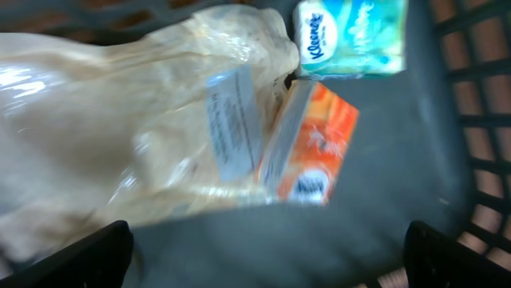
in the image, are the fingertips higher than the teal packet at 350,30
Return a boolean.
False
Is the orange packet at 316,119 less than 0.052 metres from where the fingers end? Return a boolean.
False
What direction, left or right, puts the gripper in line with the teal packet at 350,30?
right
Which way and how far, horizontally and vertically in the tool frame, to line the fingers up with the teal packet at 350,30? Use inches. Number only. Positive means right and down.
(2.6, -2.5)
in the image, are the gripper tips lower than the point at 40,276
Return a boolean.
False
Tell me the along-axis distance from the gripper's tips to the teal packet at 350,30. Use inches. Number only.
4.9
